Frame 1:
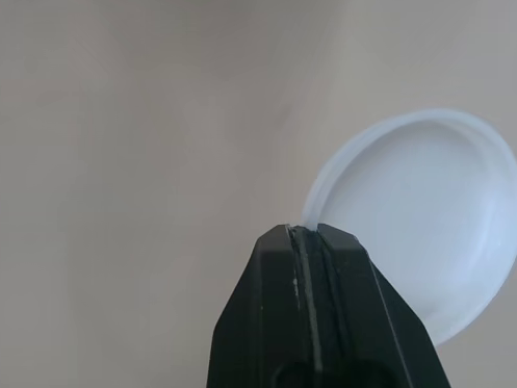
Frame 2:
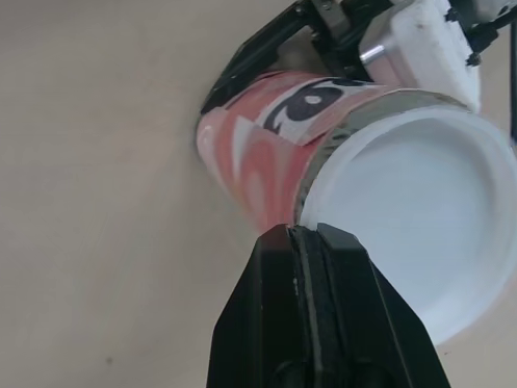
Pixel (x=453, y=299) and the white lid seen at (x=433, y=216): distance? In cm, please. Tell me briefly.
Estimated: 2.8 centimeters.

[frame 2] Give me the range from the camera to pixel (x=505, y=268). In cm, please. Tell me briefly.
It's about 11.8 centimeters away.

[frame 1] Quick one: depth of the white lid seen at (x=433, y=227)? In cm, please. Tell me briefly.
Approximately 13.2 centimeters.

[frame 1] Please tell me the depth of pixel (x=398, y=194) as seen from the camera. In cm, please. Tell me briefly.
12.4 centimeters from the camera.

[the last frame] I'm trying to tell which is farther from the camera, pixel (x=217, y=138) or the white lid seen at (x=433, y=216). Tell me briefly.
Looks like pixel (x=217, y=138).

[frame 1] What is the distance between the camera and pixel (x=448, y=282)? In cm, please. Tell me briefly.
Looks like 13.9 centimeters.

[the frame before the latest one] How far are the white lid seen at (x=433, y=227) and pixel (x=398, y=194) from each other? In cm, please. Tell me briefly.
Roughly 2.0 centimeters.

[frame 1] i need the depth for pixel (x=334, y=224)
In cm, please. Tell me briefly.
Roughly 11.8 centimeters from the viewpoint.

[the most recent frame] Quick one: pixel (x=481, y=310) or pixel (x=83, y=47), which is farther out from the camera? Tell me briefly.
I'd go with pixel (x=83, y=47).

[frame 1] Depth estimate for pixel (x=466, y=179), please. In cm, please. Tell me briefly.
Approximately 12.6 centimeters.

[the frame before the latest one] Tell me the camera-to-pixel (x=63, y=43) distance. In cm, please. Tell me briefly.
Depth: 17.7 centimeters.

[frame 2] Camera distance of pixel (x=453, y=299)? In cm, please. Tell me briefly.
Pixel (x=453, y=299) sits about 12.4 centimeters away.

